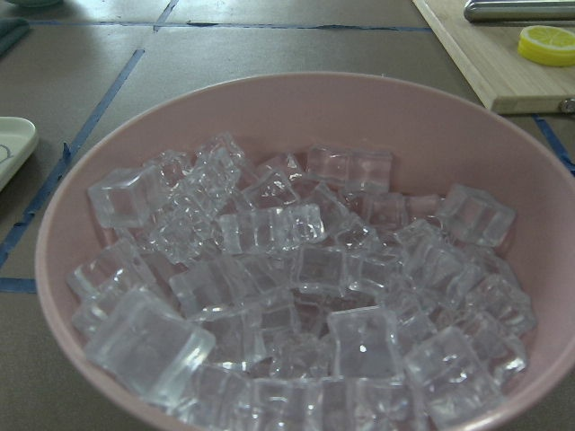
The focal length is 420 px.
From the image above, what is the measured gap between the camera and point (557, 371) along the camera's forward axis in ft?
0.38

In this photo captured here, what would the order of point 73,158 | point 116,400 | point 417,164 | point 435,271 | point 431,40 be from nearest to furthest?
point 116,400 → point 435,271 → point 417,164 → point 73,158 → point 431,40

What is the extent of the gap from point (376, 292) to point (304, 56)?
344 mm

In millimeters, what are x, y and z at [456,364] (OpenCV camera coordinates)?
(57, 49, 140)

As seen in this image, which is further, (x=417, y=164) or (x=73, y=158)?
(x=73, y=158)

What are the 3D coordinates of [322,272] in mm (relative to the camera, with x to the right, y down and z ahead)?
(17, 27, 203)

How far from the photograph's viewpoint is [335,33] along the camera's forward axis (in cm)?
50.5

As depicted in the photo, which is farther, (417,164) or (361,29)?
(361,29)

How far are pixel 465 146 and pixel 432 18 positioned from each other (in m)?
0.37

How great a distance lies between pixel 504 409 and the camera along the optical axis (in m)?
0.11

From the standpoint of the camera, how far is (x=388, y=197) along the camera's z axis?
0.24 m

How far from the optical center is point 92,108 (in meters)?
0.39

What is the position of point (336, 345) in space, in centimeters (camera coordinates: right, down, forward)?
(1.9, 4.9, 16.1)

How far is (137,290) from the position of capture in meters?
0.15

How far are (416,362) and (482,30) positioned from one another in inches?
17.94

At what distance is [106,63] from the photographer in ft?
1.49

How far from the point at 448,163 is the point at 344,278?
84 millimetres

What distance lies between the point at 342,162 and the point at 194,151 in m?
0.08

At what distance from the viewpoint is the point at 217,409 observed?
13.4cm

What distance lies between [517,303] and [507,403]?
2.53 inches

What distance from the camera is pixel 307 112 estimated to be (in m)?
0.24

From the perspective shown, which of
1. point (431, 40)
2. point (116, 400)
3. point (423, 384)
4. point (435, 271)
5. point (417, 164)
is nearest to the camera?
point (116, 400)

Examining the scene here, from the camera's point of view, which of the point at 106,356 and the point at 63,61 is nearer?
the point at 106,356
